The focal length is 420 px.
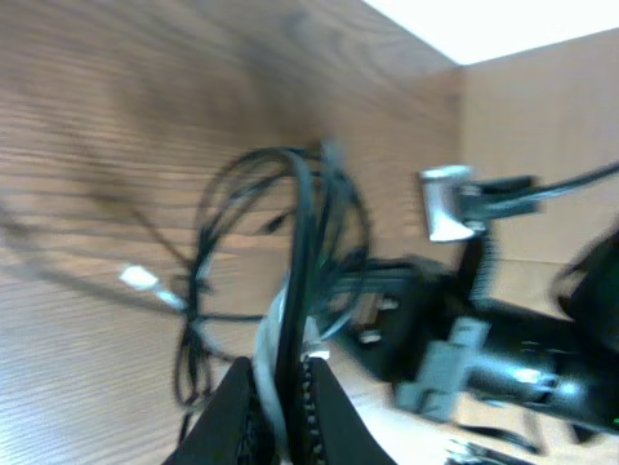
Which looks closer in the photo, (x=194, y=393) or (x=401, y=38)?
(x=194, y=393)

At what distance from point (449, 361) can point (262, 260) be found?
279 mm

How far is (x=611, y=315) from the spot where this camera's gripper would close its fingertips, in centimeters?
19.7

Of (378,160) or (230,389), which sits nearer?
(230,389)

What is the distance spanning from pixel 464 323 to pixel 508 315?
4.2 cm

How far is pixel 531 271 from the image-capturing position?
2.809 ft

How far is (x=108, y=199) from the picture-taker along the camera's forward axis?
0.33 meters

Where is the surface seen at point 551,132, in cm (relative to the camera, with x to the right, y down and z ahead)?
(45.7, -19.0, 82.0)

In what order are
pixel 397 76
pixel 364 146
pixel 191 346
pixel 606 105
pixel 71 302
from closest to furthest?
pixel 71 302 < pixel 191 346 < pixel 364 146 < pixel 397 76 < pixel 606 105

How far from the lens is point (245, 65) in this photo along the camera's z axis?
1.442 feet

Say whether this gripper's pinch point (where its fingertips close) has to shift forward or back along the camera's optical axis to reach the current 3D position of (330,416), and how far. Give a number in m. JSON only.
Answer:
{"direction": "back", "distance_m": 0.027}

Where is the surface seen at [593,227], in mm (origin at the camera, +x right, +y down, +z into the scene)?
(514, -8, 788)

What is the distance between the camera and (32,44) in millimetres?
282

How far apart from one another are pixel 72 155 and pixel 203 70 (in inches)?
6.10

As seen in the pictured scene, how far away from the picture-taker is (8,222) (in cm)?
27.3

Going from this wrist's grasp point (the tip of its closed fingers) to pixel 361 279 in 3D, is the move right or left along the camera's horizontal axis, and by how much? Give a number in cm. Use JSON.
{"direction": "right", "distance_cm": 3.7}

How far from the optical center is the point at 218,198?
416 mm

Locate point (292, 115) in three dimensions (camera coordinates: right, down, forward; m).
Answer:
(-0.021, -0.139, 0.499)

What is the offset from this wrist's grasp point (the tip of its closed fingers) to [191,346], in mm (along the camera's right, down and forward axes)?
(-106, 75, 298)

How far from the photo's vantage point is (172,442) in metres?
0.38

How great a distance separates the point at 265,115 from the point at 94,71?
0.19 metres

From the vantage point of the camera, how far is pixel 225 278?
42.6 centimetres

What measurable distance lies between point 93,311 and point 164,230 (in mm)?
91

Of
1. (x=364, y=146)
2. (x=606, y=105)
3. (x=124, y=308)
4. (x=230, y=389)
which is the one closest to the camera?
(x=230, y=389)

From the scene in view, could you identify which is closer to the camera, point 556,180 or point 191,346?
point 191,346

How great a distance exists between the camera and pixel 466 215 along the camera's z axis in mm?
228

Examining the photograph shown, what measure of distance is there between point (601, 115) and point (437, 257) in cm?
37.5
